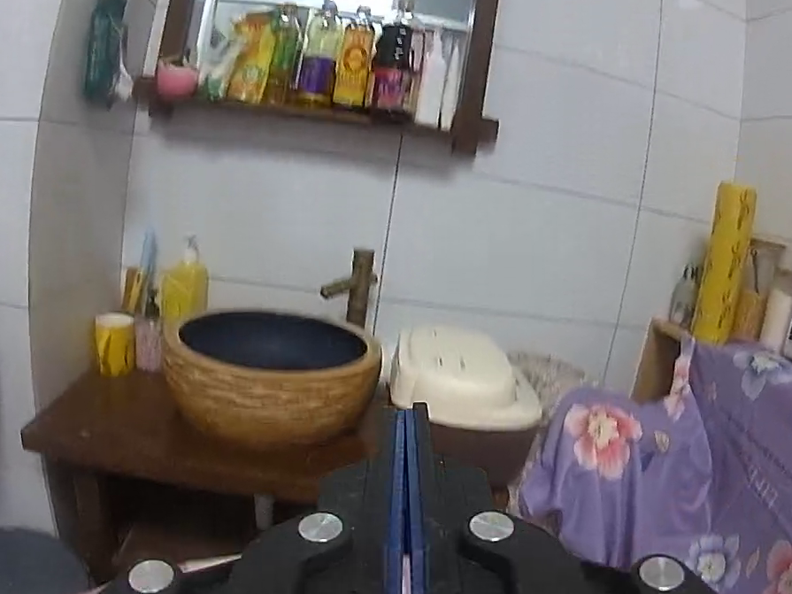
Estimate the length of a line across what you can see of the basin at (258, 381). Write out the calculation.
True size ≈ 34.0 cm
Opposite edges: (166, 379), (378, 379)
Apparent size = 378 − 166 = 212 px
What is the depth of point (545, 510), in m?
0.77
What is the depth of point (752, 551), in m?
0.73
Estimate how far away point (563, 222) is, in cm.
121.0
